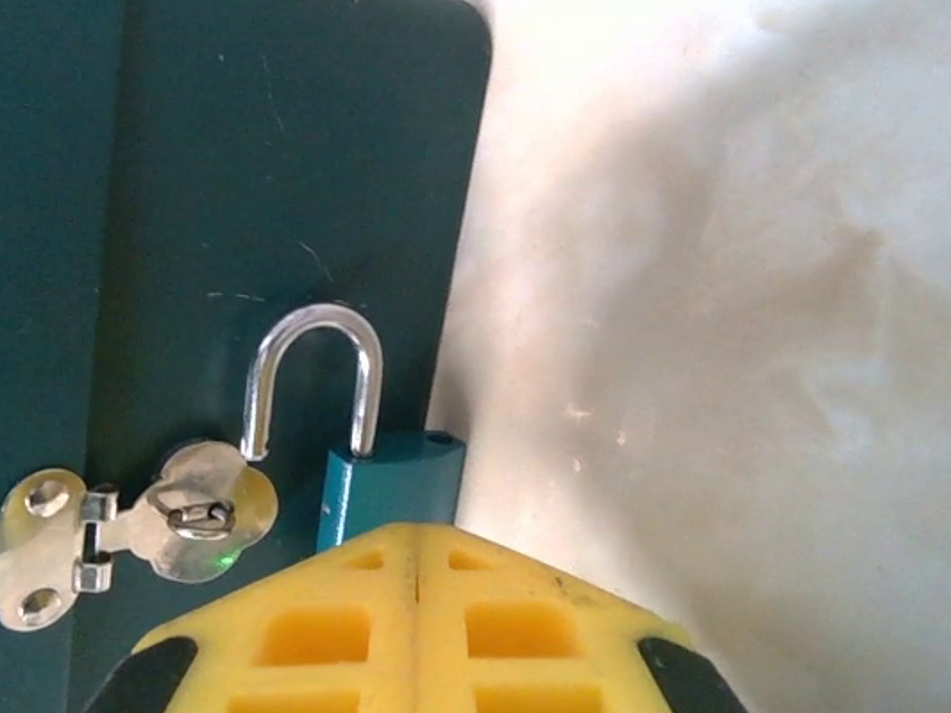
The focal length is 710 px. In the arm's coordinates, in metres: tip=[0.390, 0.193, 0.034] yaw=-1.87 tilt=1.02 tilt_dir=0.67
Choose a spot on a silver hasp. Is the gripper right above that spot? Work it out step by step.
Silver hasp: at (131, 528)
Spot straight below the gripper: (546, 529)
Offset right in the picture ≈ -0.024 m
Offset up in the picture ≈ 0.004 m
Picture right, in the arm's axes = (cos(yaw), sin(yaw)) = (cos(-1.87), sin(-1.87)) = (-0.295, -0.956)
Picture up, in the arm's axes = (-sin(yaw), cos(yaw)) = (0.956, -0.295)
Move = offset right × picture right + offset up × picture up = -0.024 × (-0.295, -0.956) + 0.004 × (0.956, -0.295) = (0.011, 0.022) m
Goal = tip + move = (0.390, 0.193) + (0.011, 0.022) = (0.401, 0.215) m
Length of the move = √(0.011² + 0.022²) = 0.025 m
Lined up (within 0.02 m)? 0.025 ≥ 0.02, so no
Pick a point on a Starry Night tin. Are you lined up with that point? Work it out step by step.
Starry Night tin: at (292, 127)
Spot straight below the gripper: (546, 529)
Offset right in the picture ≈ -0.014 m
Offset up in the picture ≈ 0.060 m
Picture right, in the arm's axes = (cos(yaw), sin(yaw)) = (cos(-1.87), sin(-1.87)) = (-0.295, -0.956)
Picture up, in the arm's axes = (-sin(yaw), cos(yaw)) = (0.956, -0.295)
Move = offset right × picture right + offset up × picture up = -0.014 × (-0.295, -0.956) + 0.060 × (0.956, -0.295) = (0.061, -0.004) m
Goal = tip + move = (0.390, 0.193) + (0.061, -0.004) = (0.451, 0.189) m
Length of the move = √(0.061² + (-0.004)²) = 0.061 m
Lined up (within 0.02 m)? 0.061 ≥ 0.02, so no
